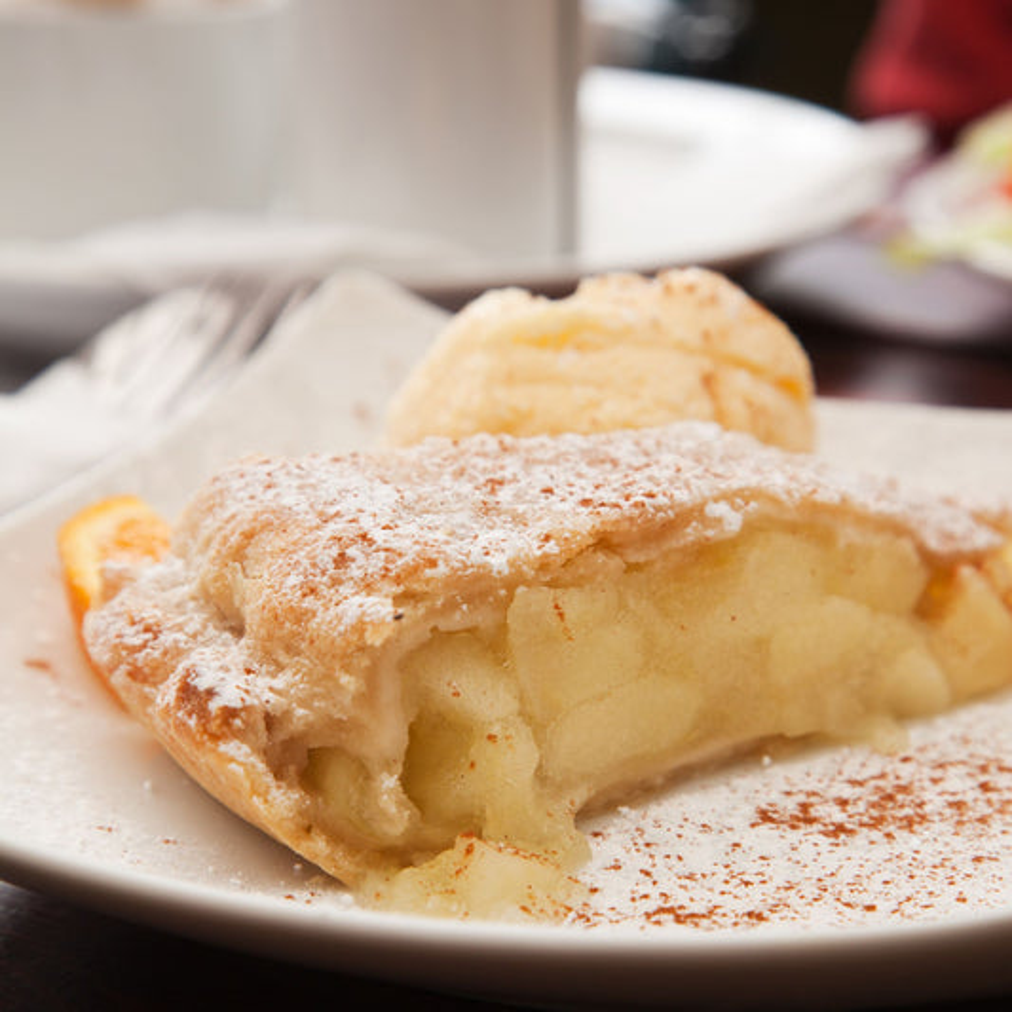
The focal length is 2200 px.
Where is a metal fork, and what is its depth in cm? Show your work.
Pixel: (181, 344)
Edge pixels: (25, 392), (306, 285)
Apparent size = √((306 - 25)² + (392 - 285)²) = 301 px
Real size ≈ 5.4 cm
Distance = focal length · real size / apparent size = 2200 · 5.4 / 301 = 39.5 cm
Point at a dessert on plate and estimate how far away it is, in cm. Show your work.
Pixel: (610, 363)
Edge pixels: (409, 378), (804, 356)
Apparent size = √((804 - 409)² + (378 - 356)²) = 396 px
Real size ≈ 5.4 cm
Distance = focal length · real size / apparent size = 2200 · 5.4 / 396 = 30.0 cm
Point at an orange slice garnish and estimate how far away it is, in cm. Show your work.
Pixel: (107, 545)
Edge pixels: (67, 595), (147, 504)
Apparent size = √((147 - 67)² + (595 - 504)²) = 121 px
Real size ≈ 1.6 cm
Distance = focal length · real size / apparent size = 2200 · 1.6 / 121 = 29.1 cm
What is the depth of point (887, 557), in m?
0.281
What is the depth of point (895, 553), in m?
0.282
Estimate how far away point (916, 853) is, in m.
0.245
